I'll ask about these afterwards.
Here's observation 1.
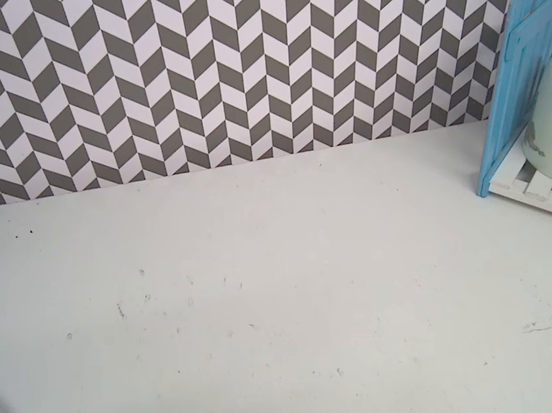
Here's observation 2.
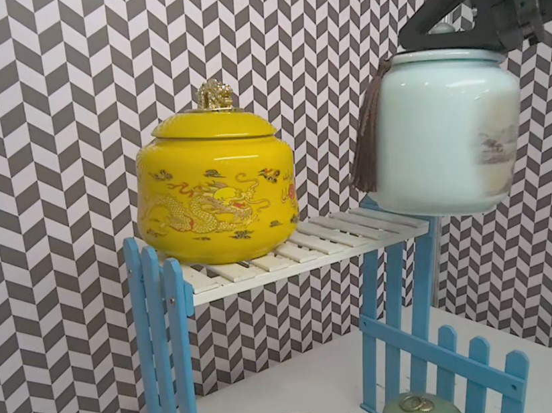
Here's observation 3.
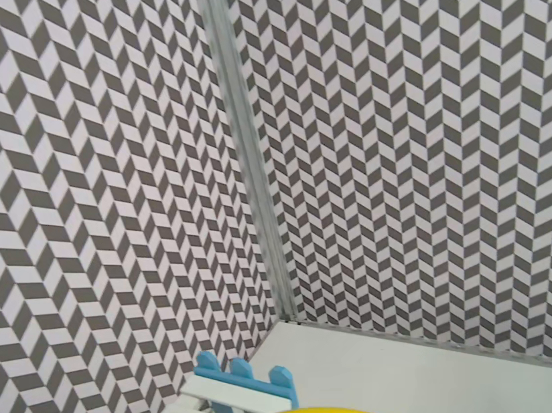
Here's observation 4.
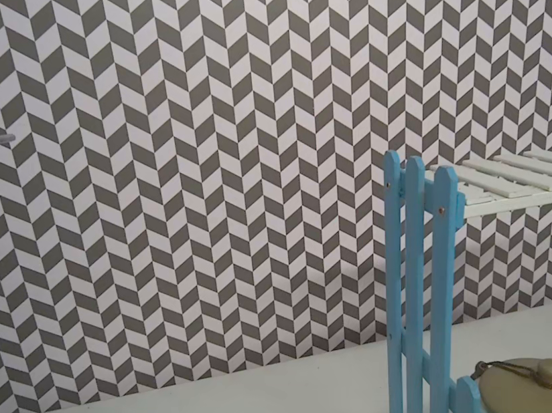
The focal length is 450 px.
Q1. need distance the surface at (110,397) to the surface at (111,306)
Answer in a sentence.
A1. I get 133 mm.

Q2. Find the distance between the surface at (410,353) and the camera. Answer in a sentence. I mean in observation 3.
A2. The camera is 751 mm from the surface at (410,353).

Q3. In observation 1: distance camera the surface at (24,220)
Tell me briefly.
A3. About 480 mm from the camera.

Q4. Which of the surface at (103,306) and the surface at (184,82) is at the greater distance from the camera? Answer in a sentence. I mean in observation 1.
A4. The surface at (184,82) is deeper.

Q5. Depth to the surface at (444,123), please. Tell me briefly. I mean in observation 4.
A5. Close to 621 mm.

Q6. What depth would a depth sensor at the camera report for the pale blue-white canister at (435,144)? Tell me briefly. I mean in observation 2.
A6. About 333 mm from the camera.

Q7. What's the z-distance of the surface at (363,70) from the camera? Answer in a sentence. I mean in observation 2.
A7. The camera is 822 mm from the surface at (363,70).

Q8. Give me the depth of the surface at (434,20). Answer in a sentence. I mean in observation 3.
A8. The depth is 606 mm.

